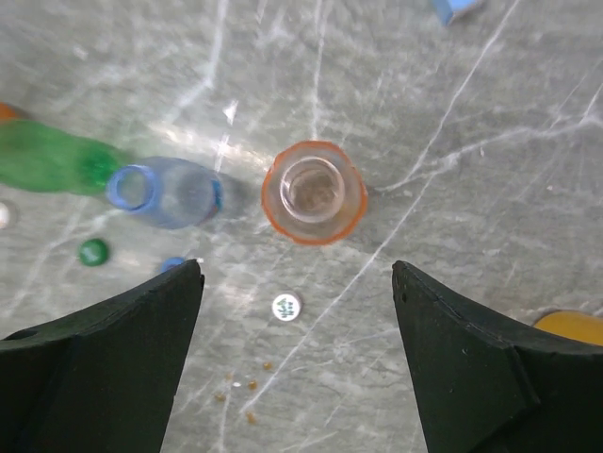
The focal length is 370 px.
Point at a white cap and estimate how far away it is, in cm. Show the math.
Pixel: (285, 304)
Opposite edges: (272, 307), (301, 307)
Span in the image = 301 - 272 = 29 px
Physical span: about 3.0 cm
Distance from the camera = focal length * physical span / span in the image = 370 * 3.0 / 29 = 38.3 cm
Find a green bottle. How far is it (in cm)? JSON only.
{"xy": [42, 158], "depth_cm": 29.8}
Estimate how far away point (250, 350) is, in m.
0.404
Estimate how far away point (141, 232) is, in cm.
40.5
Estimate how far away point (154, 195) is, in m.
0.242
